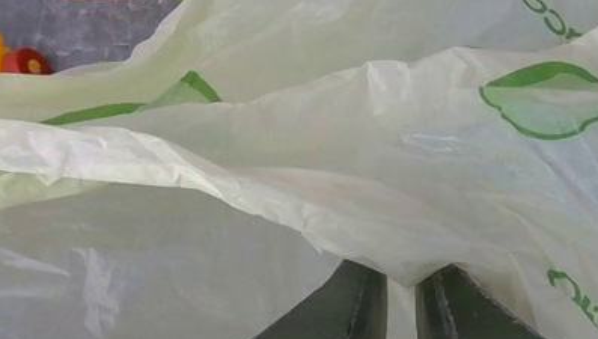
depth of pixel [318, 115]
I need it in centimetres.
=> Its depth is about 16 cm.
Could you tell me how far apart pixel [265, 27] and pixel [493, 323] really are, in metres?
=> I'd say 0.13 m.
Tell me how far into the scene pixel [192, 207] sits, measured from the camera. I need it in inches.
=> That's 6 in.
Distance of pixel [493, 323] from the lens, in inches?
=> Close to 3 in.
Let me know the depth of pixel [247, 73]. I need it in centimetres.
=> That's 18 cm.
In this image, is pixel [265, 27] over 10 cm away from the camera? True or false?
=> True.
